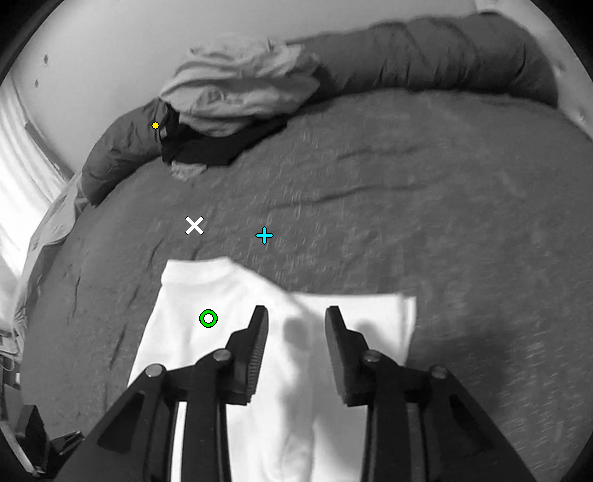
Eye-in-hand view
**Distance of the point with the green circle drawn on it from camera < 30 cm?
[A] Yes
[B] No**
[A] Yes

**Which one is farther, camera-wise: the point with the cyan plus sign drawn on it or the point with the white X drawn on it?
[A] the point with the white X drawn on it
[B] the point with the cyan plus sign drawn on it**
[A] the point with the white X drawn on it

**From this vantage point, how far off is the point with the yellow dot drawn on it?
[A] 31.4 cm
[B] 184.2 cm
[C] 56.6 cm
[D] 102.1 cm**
[C] 56.6 cm

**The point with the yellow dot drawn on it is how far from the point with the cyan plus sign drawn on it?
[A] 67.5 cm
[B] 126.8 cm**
[A] 67.5 cm

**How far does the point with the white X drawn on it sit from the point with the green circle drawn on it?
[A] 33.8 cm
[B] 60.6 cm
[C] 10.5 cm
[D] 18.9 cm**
[D] 18.9 cm

